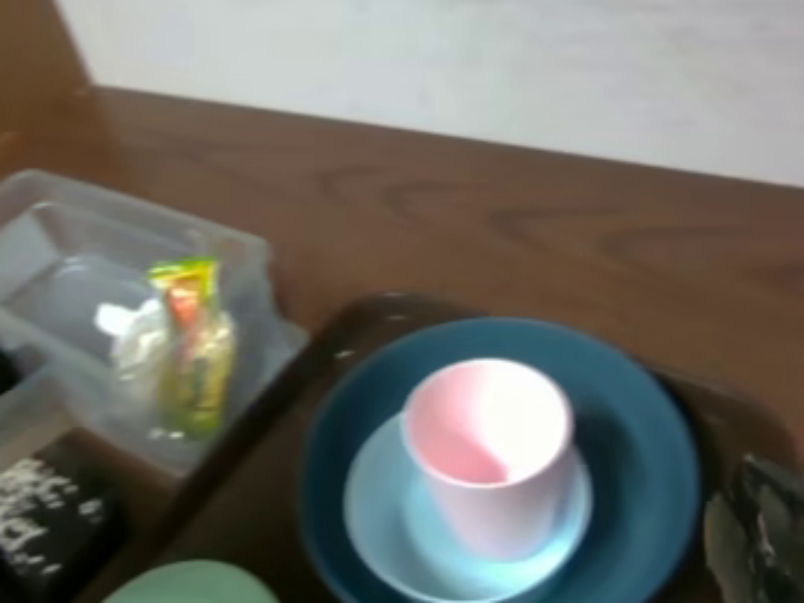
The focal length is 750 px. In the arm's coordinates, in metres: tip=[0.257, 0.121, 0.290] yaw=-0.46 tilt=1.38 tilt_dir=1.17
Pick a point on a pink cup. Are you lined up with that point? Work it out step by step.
Pink cup: at (488, 412)
Going straight down, the gripper lands: below the image
Error right in the image ≈ 0.016 m
Error up in the image ≈ 0.203 m
Image right, in the arm's axes = (cos(yaw), sin(yaw)) = (cos(-0.46), sin(-0.46)) = (0.896, -0.444)
Image up, in the arm's axes = (-sin(yaw), cos(yaw)) = (0.444, 0.896)
Move = error right × image right + error up × image up = 0.016 × (0.896, -0.444) + 0.203 × (0.444, 0.896) = (0.104, 0.175) m
New position = tip + move = (0.257, 0.121) + (0.104, 0.175) = (0.361, 0.296) m
Length of the move = √(0.104² + 0.175²) = 0.204 m
Lined up (within 0.02 m)? 0.204 ≥ 0.02, so no
